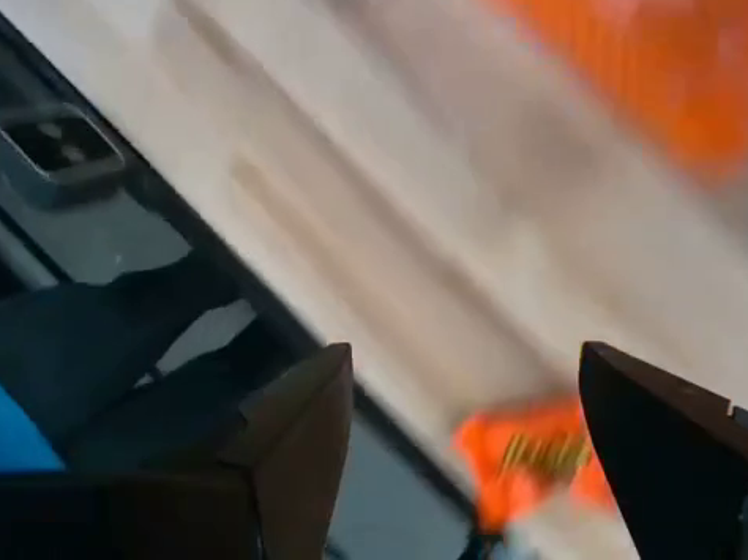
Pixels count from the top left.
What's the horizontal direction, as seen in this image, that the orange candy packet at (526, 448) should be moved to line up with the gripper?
left

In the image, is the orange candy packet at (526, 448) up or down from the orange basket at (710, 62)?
down

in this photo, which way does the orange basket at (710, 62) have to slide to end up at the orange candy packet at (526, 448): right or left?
left

